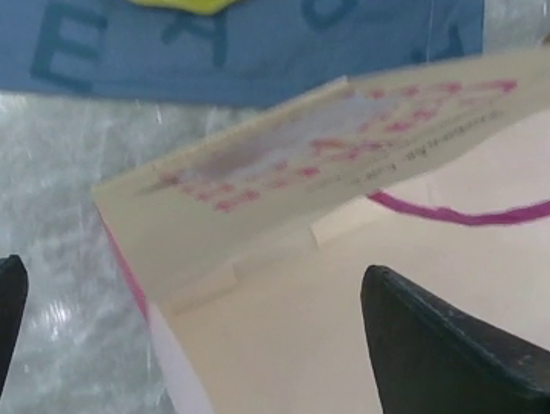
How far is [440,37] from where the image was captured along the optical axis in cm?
49.0

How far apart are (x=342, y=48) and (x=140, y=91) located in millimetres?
158

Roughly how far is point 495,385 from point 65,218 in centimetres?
37.0

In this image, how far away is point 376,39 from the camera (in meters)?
0.470

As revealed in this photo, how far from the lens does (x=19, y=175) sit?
1.297ft

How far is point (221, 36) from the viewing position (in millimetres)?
429

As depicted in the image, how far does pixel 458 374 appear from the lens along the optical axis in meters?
0.095

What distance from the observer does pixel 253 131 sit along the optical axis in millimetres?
412

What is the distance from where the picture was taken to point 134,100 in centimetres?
41.5

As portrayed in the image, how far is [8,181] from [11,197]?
0.011m

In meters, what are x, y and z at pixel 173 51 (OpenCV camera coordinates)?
(-0.072, -0.110, 0.419)

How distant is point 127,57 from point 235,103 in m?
0.083

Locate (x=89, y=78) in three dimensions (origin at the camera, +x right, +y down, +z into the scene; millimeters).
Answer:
(-128, -88, 402)

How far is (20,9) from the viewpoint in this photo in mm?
383

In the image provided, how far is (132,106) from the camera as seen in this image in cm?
41.7

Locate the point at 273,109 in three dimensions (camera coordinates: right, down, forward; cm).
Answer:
(-0.2, -7.2, 44.7)

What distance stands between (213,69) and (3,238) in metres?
0.189

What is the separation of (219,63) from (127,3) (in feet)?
0.250
